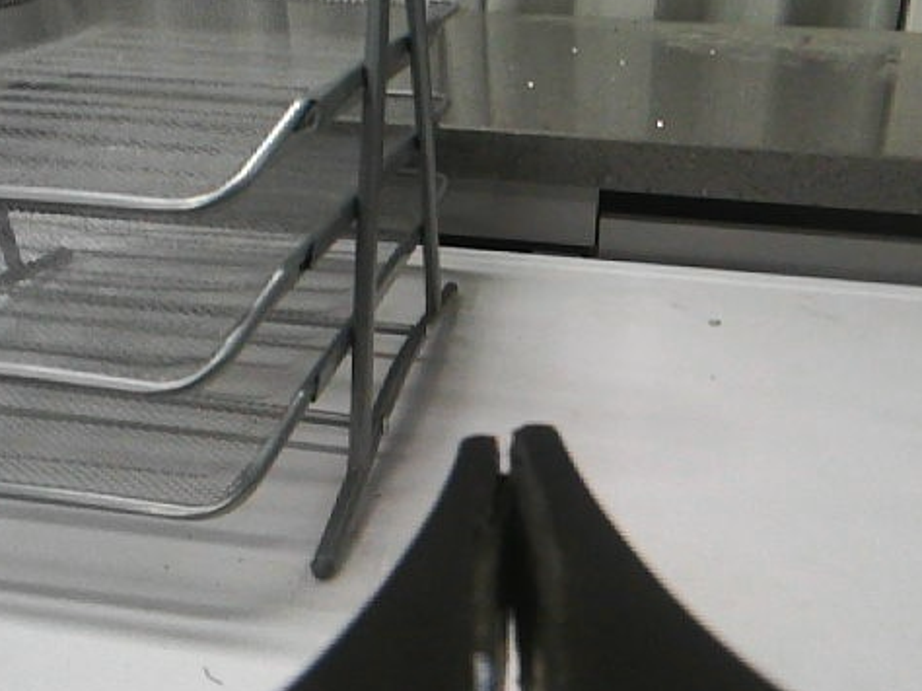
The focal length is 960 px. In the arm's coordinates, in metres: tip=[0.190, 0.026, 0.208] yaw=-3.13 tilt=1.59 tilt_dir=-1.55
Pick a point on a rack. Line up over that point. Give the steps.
Rack: pixel (162, 191)
Going straight down, the gripper lands: below the picture
Error right in the picture ≈ -0.123 m
Error up in the picture ≈ 0.221 m
Picture right, in the arm's axes = (cos(yaw), sin(yaw)) = (cos(-3.13), sin(-3.13)) = (-1.000, -0.012)
Picture up, in the arm's axes = (-sin(yaw), cos(yaw)) = (0.012, -1.000)
Move = error right · picture right + error up · picture up = -0.123 · (-1.000, -0.012) + 0.221 · (0.012, -1.000) = (0.126, -0.220) m
Target = tip + move = (0.190, 0.026) + (0.126, -0.220) = (0.316, -0.194) m
Distance to move = √(0.126² + (-0.220)²) = 0.254 m
Lined up to begin with (within 0.02 m)? 0.254 ≥ 0.02, so no
